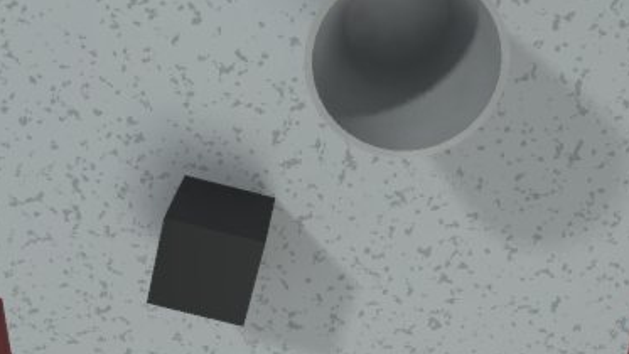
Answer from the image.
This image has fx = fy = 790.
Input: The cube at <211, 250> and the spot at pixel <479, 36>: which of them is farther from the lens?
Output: cube at <211, 250>
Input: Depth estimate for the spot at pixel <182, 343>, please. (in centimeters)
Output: 44.0
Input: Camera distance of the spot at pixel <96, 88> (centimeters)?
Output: 38.1
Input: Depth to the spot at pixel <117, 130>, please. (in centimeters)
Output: 39.0
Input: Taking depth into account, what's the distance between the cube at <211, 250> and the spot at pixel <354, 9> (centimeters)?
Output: 12.7
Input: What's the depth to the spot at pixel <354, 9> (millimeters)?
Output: 355
